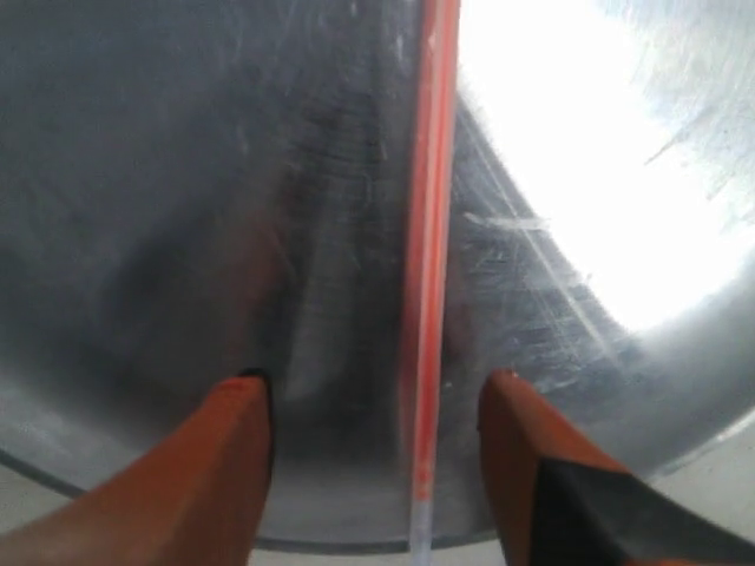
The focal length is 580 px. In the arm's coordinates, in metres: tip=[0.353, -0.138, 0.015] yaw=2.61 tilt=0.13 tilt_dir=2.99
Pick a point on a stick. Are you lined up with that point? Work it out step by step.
Stick: at (427, 271)
Going straight down, the gripper lands at: (371, 361)
Gap right in the image ≈ 0.012 m
Gap up in the image ≈ 0.022 m
Image right, in the arm's axes = (cos(yaw), sin(yaw)) = (cos(2.61), sin(2.61)) = (-0.862, 0.507)
Image up, in the arm's axes = (-sin(yaw), cos(yaw)) = (-0.507, -0.862)
Move = gap right * image right + gap up * image up = 0.012 * (-0.862, 0.507) + 0.022 * (-0.507, -0.862) = (-0.021, -0.013) m
Target = tip + move = (0.353, -0.138) + (-0.021, -0.013) = (0.332, -0.151) m
Length of the move = sqrt((-0.021)^2 + (-0.013)^2) = 0.025 m
Lined up (within 0.02 m)? 0.025 >= 0.02, so no
